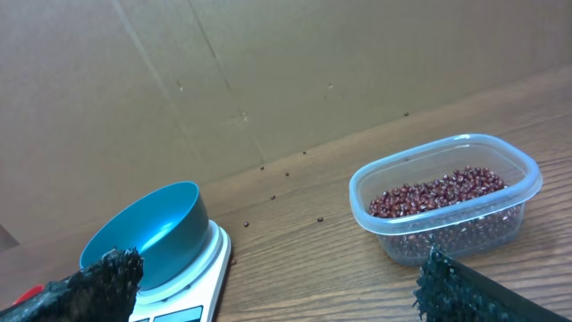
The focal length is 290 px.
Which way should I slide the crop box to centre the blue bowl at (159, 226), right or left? left
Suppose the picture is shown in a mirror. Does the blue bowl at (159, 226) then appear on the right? yes
